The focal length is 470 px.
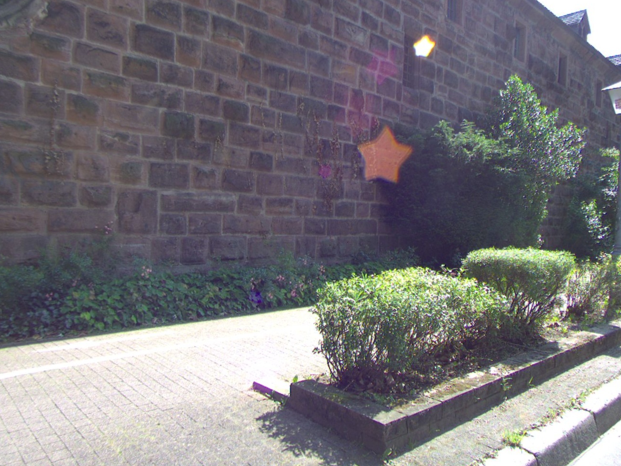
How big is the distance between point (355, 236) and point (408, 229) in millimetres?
1657

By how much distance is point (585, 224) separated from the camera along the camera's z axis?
1710cm

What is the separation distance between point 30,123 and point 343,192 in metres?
6.20

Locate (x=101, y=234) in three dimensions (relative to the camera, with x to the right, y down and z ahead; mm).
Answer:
(-3086, 24, 6856)

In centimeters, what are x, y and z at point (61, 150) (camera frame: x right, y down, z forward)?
(-346, -110, 644)

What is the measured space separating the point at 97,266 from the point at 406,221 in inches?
272

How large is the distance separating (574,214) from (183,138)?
1829 cm

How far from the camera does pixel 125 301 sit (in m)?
5.86

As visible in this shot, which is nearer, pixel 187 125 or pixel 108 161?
pixel 108 161

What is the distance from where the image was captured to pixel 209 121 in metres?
8.05

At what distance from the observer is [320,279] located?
830 centimetres

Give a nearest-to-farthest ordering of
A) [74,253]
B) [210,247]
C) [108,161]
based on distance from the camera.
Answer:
[74,253] < [108,161] < [210,247]

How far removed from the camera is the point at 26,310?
539 cm

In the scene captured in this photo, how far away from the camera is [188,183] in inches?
307

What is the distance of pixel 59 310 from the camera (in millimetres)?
5436

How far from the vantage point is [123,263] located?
23.2 feet

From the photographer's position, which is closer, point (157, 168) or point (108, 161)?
point (108, 161)

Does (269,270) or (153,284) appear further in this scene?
(269,270)

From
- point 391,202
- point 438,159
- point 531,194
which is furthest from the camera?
point 531,194

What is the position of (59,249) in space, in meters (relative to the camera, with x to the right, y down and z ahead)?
(-3.51, 0.21, 6.49)

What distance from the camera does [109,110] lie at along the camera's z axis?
686 centimetres

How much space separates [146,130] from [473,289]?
5365 millimetres

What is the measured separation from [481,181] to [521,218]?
1.84 metres
